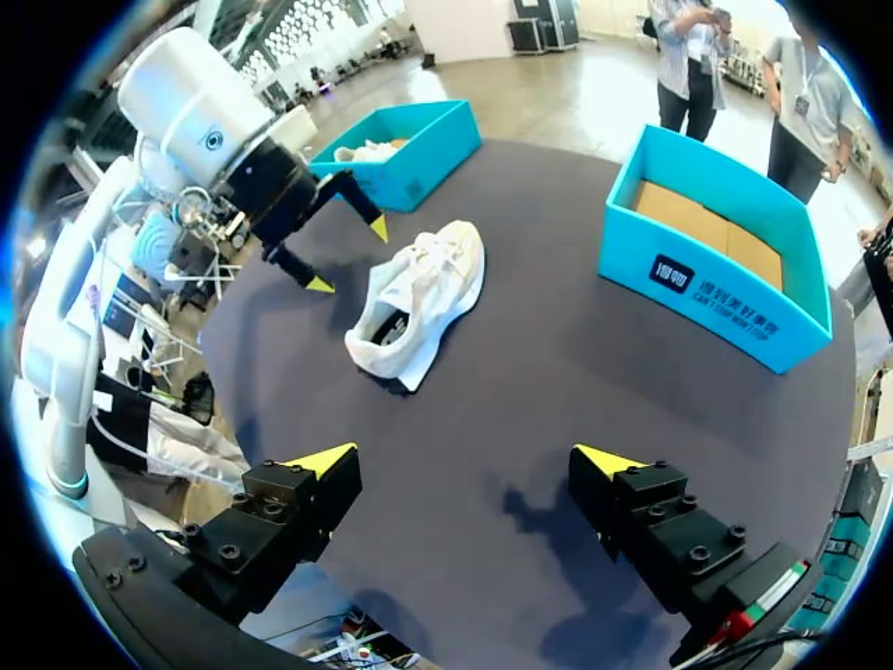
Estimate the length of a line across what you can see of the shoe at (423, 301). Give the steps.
Actual span ≈ 14.0 cm
Endpoints: (374, 267), (454, 322)
Span in the image = sqrt((454 - 374)^2 + (322 - 267)^2) = 97 px
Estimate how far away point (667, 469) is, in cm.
7.0
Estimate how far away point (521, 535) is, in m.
0.303
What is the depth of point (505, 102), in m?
2.347
